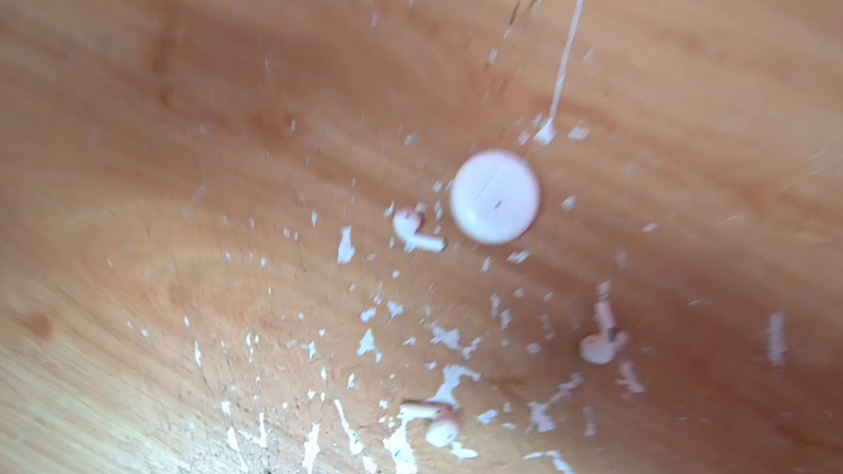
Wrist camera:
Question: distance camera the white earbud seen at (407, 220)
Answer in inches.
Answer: 9.4 in

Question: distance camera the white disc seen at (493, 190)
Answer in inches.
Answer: 9.0 in

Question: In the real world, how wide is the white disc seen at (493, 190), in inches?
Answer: 1.9 in

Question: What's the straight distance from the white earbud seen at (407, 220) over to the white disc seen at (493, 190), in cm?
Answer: 5.1 cm

